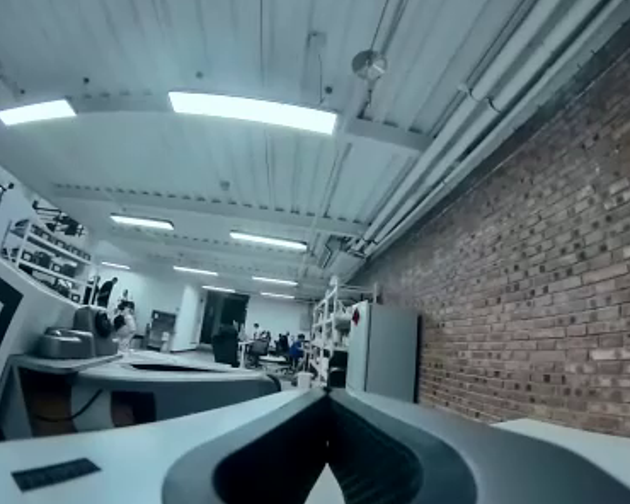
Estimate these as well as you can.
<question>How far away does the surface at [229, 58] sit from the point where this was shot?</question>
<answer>1.62 m.</answer>
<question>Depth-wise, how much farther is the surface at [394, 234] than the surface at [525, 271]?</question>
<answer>1.89 m.</answer>
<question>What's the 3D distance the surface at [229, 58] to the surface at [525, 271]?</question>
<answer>2.45 m.</answer>
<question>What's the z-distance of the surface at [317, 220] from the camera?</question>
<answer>3.81 m.</answer>
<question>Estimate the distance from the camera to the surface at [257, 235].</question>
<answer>3.90 m.</answer>
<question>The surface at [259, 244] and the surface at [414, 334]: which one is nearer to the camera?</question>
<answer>The surface at [414, 334].</answer>
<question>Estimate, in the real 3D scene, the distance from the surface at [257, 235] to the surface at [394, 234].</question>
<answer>2.02 m.</answer>
